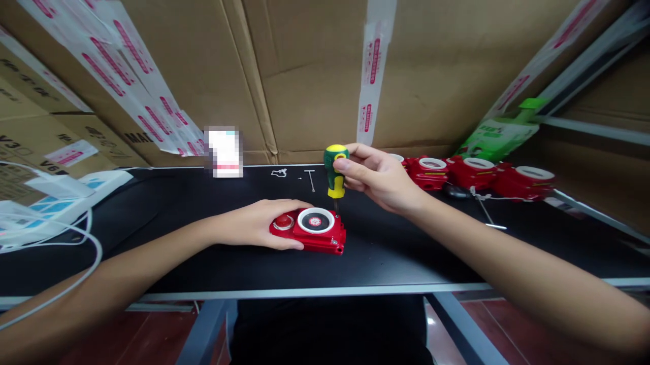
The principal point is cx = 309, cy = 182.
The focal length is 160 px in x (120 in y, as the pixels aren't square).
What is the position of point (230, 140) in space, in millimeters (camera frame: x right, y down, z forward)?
(-210, -148, 423)

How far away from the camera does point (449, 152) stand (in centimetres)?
49.8

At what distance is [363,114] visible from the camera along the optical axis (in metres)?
0.388

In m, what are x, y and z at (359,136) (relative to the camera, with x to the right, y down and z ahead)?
(0.137, -0.165, 0.431)

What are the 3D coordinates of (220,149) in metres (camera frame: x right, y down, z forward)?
(-0.239, -0.116, 0.426)

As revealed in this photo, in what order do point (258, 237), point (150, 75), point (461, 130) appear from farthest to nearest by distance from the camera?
point (461, 130), point (150, 75), point (258, 237)

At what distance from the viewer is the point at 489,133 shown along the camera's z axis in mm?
374

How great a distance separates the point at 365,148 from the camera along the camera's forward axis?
20.7 cm

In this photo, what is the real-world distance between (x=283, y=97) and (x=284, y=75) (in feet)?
0.166

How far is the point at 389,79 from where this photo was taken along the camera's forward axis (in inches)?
13.01

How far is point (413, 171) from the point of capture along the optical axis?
385 mm

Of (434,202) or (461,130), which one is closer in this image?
(434,202)

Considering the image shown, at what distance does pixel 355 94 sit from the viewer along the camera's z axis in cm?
35.1

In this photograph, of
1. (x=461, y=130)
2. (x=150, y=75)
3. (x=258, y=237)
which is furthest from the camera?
(x=461, y=130)

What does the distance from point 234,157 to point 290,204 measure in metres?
0.288

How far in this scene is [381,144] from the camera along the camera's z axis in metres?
0.450

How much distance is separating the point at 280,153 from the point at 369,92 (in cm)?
29.4

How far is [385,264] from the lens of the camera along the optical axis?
24.0cm

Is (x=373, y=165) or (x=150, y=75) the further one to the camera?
(x=150, y=75)

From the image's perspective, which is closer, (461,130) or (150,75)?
(150,75)

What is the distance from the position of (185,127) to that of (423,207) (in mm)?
538

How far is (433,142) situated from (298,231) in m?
0.511

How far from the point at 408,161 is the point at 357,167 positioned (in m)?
0.328
